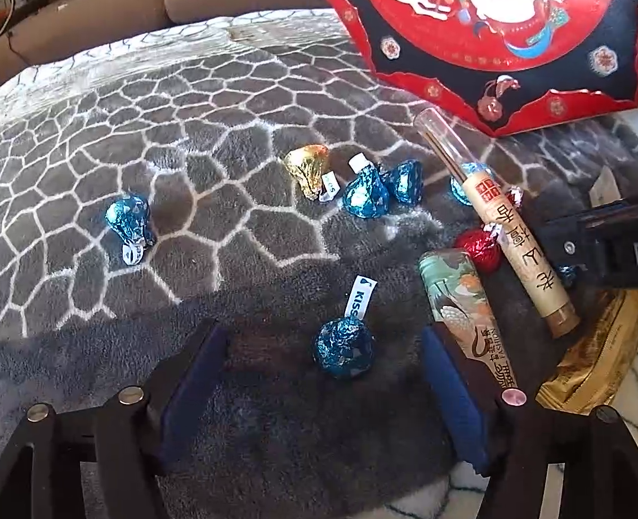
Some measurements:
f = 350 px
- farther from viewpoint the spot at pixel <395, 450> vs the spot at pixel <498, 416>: the spot at pixel <395, 450>
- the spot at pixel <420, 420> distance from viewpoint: 104 mm
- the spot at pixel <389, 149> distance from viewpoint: 185 mm
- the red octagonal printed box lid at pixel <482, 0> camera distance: 140 mm
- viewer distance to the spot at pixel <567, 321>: 113 mm
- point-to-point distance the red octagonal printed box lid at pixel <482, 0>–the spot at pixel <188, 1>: 779 mm
